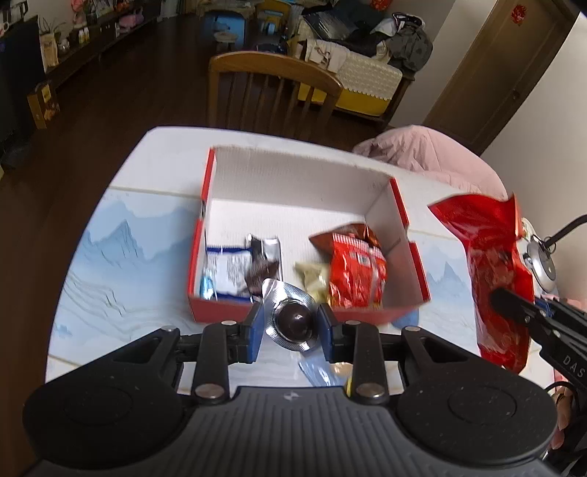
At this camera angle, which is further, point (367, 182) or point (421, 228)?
point (421, 228)

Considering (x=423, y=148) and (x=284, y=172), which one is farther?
(x=423, y=148)

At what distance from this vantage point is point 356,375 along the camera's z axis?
68mm

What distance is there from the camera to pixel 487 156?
3.452 ft

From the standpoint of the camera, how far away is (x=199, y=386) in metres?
0.061

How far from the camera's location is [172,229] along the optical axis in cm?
39.4

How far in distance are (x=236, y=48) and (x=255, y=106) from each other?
141.0 cm

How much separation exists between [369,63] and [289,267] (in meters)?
1.804

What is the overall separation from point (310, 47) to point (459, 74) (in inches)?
48.82

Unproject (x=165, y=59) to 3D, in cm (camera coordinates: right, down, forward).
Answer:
(-127.3, -188.3, 210.6)

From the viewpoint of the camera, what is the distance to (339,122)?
77.72 inches

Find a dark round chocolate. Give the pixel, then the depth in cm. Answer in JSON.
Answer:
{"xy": [293, 319], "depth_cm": 15.0}

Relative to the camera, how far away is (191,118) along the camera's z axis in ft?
5.469

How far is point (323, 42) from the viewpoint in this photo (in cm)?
146.0

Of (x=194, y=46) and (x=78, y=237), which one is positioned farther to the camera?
(x=194, y=46)

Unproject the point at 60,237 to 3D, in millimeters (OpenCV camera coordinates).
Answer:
(-1160, -34, 1025)

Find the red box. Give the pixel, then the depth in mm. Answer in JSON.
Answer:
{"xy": [414, 257], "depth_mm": 345}

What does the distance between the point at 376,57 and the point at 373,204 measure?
1.769m

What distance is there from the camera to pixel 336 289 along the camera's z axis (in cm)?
34.1
